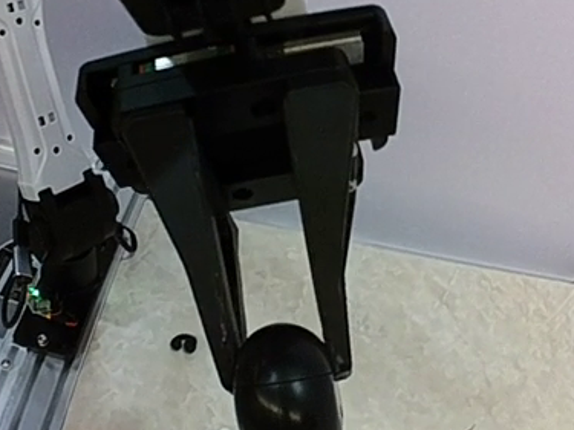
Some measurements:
Q: Which one is closer up, pixel (x=472, y=114) or pixel (x=316, y=340)?
(A) pixel (x=472, y=114)
(B) pixel (x=316, y=340)
A: (B) pixel (x=316, y=340)
Q: pixel (x=144, y=155) vs pixel (x=369, y=260), which is further away
(A) pixel (x=369, y=260)
(B) pixel (x=144, y=155)
A: (A) pixel (x=369, y=260)
Q: Pixel (x=152, y=112) — depth?
(A) 639 mm
(B) 139 mm
(C) 298 mm
(D) 65 mm
A: (B) 139 mm
Q: Give the depth of pixel (x=71, y=349) relative to the camera.
(A) 1006 mm
(B) 339 mm
(C) 487 mm
(D) 700 mm
A: (C) 487 mm
